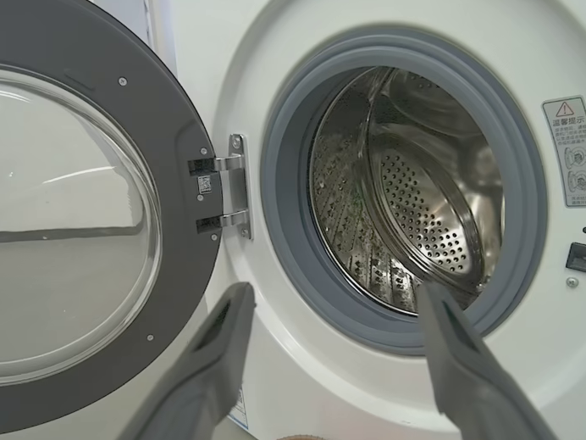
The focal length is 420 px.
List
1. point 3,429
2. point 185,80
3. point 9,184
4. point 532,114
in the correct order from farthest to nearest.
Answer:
point 185,80 → point 3,429 → point 9,184 → point 532,114

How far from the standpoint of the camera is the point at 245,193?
1.821ft

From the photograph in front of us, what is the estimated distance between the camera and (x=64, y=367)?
0.466 m

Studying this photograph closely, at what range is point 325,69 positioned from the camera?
1.356ft

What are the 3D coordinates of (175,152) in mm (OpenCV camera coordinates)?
(-133, -77, 482)

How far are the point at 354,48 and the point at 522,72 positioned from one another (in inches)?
6.04

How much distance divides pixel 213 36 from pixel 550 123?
0.373 metres

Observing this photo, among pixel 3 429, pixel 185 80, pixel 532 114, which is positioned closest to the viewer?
pixel 532 114

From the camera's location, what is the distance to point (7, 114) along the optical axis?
364 millimetres

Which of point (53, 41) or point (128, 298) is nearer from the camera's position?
point (53, 41)

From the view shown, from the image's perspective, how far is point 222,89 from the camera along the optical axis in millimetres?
505

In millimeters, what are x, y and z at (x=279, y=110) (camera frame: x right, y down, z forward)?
(-15, -123, 472)

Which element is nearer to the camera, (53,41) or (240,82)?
(53,41)

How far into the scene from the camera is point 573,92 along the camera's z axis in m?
0.279

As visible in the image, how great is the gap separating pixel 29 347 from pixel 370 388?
1.239ft

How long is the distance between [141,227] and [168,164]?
7.6 centimetres

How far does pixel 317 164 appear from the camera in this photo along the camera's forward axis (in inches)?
22.82

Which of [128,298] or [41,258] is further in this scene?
[128,298]

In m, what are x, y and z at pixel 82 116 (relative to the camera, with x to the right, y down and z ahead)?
(-0.199, -0.098, 0.404)

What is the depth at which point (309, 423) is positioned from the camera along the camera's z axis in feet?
1.877

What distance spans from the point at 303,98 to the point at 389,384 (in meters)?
0.338

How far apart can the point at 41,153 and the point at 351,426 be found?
452 millimetres

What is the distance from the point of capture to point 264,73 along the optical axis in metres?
0.474
